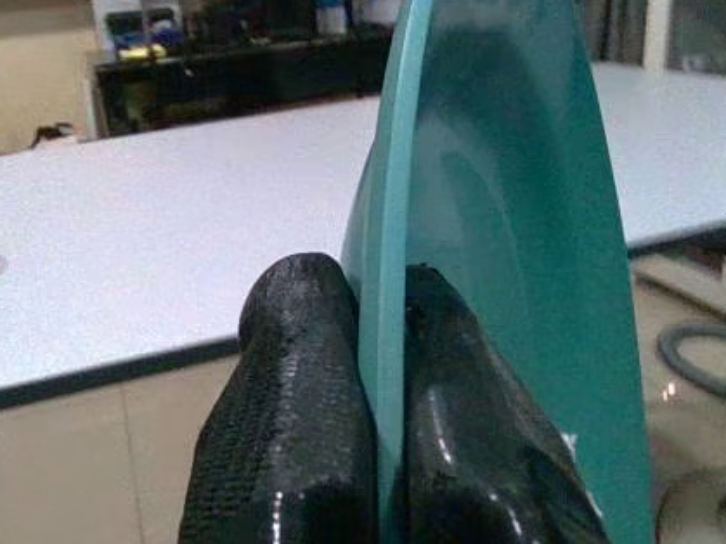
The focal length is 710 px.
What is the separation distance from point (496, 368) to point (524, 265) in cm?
14.0

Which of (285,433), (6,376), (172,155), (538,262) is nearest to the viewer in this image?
(285,433)

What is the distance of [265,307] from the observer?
0.257ft

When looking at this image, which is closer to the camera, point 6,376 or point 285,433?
point 285,433

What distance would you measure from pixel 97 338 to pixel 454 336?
423 millimetres

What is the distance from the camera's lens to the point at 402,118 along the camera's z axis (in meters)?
0.081

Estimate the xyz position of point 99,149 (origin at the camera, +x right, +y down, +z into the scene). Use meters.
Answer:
(-0.357, -0.165, 0.925)

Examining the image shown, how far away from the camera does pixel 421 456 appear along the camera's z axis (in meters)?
0.062

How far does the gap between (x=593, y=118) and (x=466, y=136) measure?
4.5 centimetres

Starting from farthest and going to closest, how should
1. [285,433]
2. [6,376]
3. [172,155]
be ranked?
[172,155] > [6,376] > [285,433]

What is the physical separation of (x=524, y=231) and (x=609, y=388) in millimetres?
54

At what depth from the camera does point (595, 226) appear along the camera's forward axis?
0.212 metres

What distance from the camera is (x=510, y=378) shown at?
2.81 inches

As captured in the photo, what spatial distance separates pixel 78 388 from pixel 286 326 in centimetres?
39.2

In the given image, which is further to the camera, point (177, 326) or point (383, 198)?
point (177, 326)

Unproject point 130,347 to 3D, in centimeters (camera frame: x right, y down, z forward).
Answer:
(-14.7, 4.8, 44.0)

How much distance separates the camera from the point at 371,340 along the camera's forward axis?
0.230ft

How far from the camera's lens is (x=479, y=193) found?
184mm

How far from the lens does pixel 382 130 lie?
0.266ft

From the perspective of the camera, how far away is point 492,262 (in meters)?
0.193

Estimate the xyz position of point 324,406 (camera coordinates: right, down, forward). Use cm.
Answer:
(-0.4, 1.2, 6.4)
